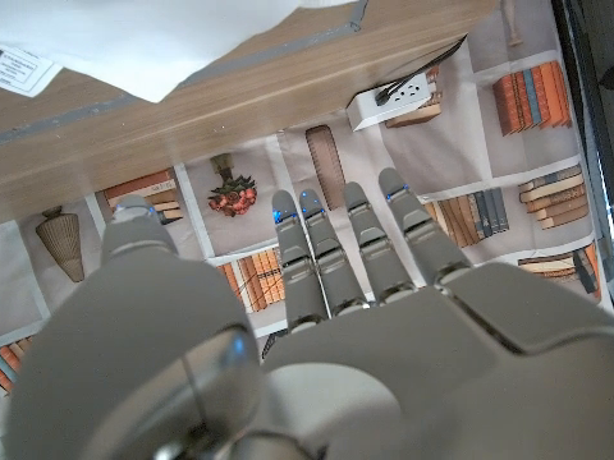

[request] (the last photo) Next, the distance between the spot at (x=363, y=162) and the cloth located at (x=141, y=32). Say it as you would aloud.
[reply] forty-six centimetres
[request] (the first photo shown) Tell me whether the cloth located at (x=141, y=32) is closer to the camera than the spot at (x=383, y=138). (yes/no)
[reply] yes
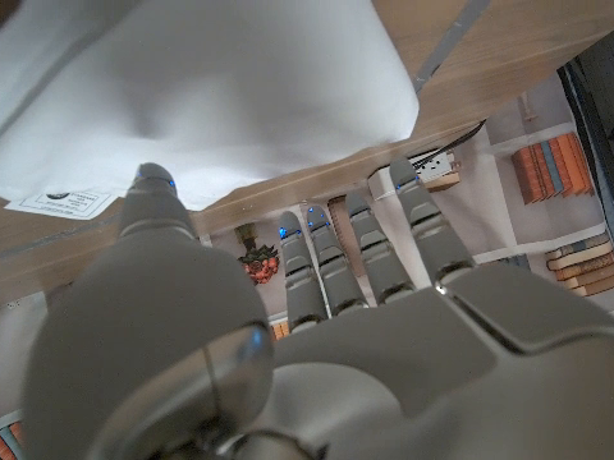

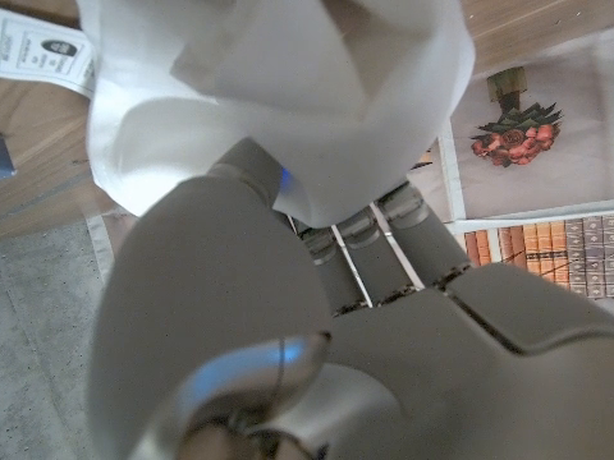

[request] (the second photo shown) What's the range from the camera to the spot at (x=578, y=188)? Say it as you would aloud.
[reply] fifty-six centimetres
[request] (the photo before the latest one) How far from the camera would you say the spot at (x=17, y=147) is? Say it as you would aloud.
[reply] thirteen centimetres
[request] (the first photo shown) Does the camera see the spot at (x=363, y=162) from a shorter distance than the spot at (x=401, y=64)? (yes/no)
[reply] no
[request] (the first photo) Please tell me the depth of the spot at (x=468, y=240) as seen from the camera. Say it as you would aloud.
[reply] sixty centimetres
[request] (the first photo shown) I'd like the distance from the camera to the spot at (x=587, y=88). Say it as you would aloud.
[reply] one hundred thirty-five centimetres
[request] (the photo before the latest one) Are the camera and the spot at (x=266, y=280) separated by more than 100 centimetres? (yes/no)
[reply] no
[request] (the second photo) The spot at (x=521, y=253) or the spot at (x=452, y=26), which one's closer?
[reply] the spot at (x=452, y=26)
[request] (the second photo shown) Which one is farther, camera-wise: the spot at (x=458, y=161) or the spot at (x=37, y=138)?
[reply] the spot at (x=458, y=161)
